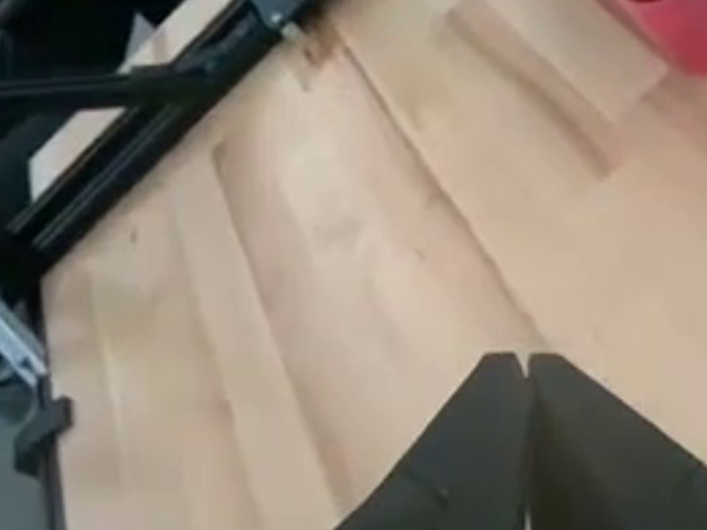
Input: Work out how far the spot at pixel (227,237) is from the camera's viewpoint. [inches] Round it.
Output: 25in
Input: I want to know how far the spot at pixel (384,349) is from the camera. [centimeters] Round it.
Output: 48cm
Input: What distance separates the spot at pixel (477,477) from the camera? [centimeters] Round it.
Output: 7cm
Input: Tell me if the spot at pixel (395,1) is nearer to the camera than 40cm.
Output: no
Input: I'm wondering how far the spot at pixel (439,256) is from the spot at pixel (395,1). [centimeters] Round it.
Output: 23cm
